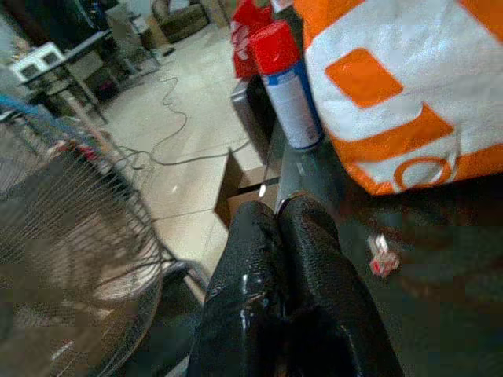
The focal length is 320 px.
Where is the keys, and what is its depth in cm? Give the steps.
Pixel: (381, 256)
Edge pixels: (373, 256), (397, 254)
Apparent span = √((397 - 373)² + (256 - 254)²) = 24 px
Actual span ≈ 2.3 cm
Depth = focal length × actual span / apparent span = 320 × 2.3 / 24 = 30.7 cm
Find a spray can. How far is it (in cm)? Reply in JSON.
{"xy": [290, 87], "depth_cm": 44.6}
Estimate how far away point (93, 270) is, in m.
0.435
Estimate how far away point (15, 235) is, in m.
0.362
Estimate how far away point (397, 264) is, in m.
0.309
